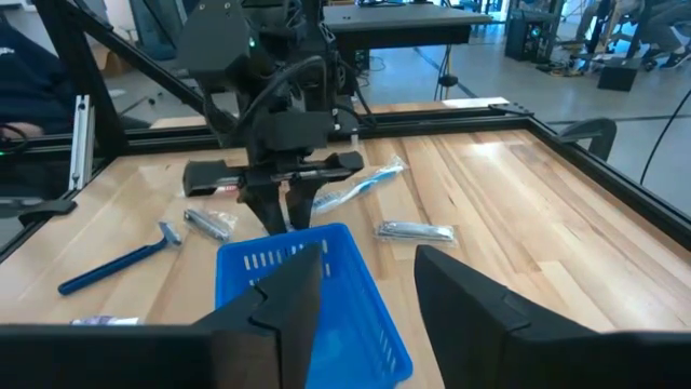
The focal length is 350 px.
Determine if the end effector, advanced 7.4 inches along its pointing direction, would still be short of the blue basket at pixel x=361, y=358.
No
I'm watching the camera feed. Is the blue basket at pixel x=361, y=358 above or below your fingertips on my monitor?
Below
